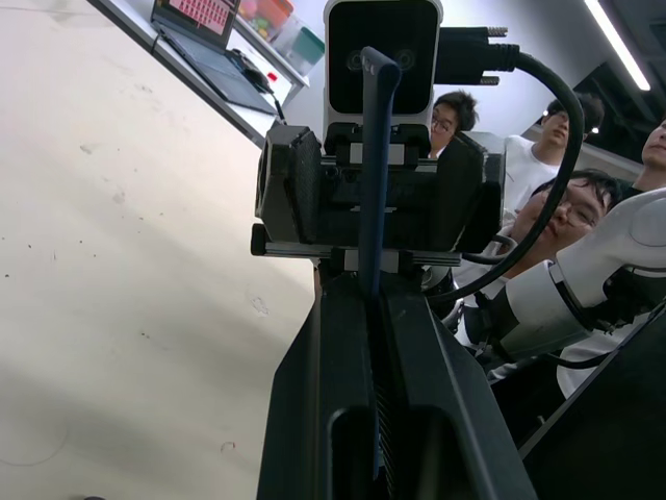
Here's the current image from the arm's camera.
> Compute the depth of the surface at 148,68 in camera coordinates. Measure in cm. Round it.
57cm
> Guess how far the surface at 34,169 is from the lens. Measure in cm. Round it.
27cm
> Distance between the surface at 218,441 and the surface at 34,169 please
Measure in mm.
212mm
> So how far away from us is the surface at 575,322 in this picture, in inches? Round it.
11in
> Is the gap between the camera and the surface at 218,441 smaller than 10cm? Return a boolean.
false
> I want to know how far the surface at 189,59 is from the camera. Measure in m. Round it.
0.80m
